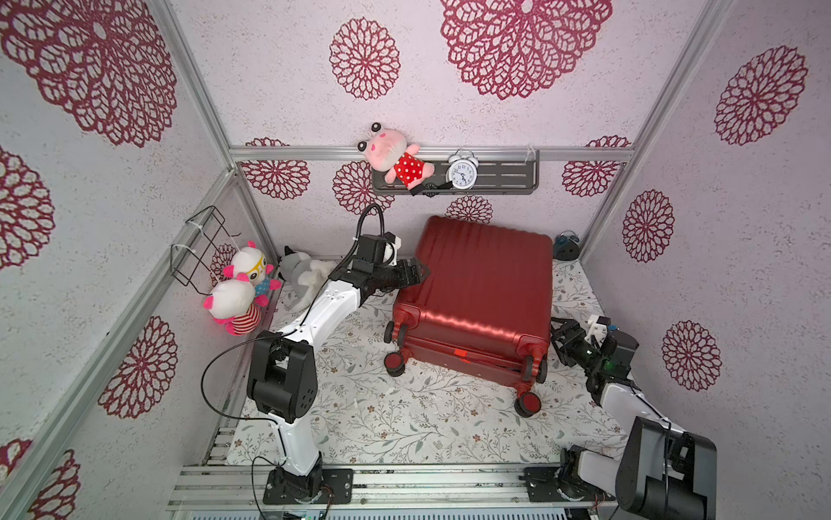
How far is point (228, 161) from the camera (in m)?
0.940
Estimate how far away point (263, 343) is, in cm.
49.5
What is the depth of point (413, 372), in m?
0.945
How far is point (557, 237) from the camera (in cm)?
122.1
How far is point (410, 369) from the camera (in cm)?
94.6
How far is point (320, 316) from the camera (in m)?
0.556
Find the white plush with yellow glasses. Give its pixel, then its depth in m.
(248, 264), 0.952 m
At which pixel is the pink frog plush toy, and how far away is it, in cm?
(391, 154), 84.9 cm
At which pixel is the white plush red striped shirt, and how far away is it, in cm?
(230, 302), 86.7 cm
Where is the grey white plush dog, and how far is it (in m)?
(297, 268), 1.076 m
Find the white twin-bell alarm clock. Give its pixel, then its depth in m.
(463, 167), 0.921 m
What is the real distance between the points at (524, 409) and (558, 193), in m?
0.705
